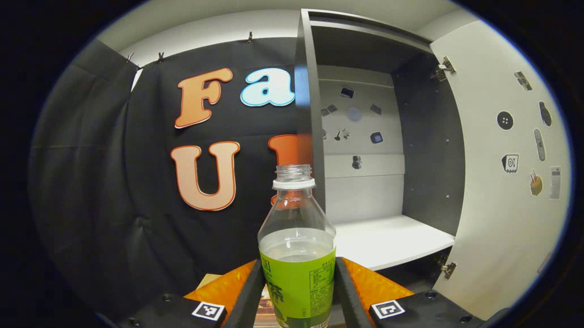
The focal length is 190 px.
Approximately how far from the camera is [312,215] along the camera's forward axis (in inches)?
4.66

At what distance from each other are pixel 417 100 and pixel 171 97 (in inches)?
42.00

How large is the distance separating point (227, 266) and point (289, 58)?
1.213 meters

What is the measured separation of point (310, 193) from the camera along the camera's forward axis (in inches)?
5.06

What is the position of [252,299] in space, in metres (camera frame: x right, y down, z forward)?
(-0.027, 0.098, 0.083)

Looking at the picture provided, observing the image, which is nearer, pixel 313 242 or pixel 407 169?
pixel 313 242

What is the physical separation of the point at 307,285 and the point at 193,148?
2.495 ft

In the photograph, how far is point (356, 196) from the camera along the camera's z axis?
535 mm

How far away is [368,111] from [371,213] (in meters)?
0.399

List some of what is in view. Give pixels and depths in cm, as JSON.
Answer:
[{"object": "bottle", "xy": [297, 256], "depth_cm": 10.1}, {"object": "cabinet", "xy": [390, 160], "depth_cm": 54.8}]

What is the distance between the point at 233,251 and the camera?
691mm

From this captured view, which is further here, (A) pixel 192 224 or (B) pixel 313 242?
(A) pixel 192 224

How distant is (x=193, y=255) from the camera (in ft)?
2.231

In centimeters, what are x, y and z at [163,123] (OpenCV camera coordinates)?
(-62.4, -23.7, 70.0)

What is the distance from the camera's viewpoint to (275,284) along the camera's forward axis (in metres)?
0.104

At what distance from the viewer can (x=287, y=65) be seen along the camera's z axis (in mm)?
790

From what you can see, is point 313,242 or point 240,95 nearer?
point 313,242

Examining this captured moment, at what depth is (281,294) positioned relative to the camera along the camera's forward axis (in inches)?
3.99
